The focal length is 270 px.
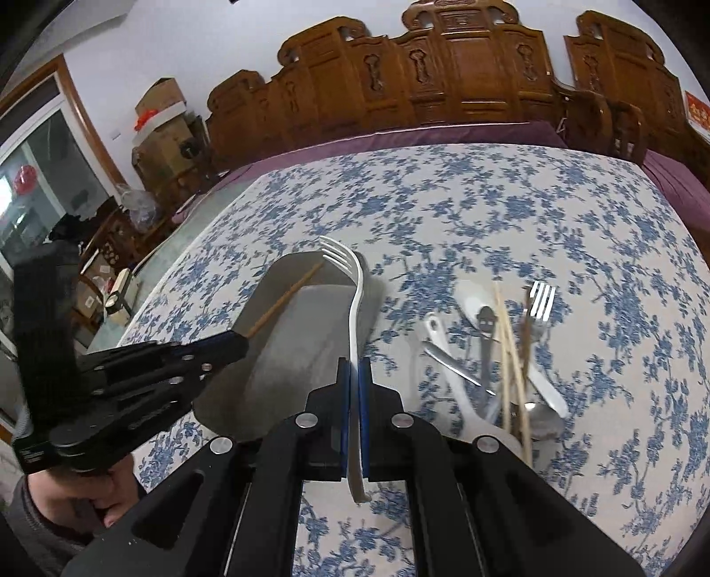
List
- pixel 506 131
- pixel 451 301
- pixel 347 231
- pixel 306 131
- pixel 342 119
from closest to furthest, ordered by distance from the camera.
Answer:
pixel 451 301 → pixel 347 231 → pixel 506 131 → pixel 342 119 → pixel 306 131

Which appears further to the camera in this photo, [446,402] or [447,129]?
[447,129]

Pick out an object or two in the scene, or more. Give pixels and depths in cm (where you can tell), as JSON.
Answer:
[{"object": "white plastic fork", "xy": [355, 302]}, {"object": "metal fork", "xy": [538, 306], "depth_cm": 22.1}]

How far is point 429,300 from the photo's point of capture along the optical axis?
272 mm

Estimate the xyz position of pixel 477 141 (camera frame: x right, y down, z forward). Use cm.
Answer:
(43.3, -55.1, 76.6)

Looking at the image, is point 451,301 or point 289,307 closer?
point 451,301

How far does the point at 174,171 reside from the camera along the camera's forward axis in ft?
4.72

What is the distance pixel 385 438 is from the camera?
7.5cm

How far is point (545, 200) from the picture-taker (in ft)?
1.03

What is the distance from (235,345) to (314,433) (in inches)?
4.68

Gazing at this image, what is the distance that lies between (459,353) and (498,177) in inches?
13.22

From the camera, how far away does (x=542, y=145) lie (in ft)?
2.14

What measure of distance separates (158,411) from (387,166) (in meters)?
0.57

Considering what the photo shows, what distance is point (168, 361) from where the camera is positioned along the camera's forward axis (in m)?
0.15

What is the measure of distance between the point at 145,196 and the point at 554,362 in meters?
2.15

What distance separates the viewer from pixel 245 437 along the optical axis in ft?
0.75

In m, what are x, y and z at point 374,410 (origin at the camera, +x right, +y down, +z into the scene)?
(0.007, 0.037, 0.086)

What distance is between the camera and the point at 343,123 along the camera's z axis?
116.5 centimetres
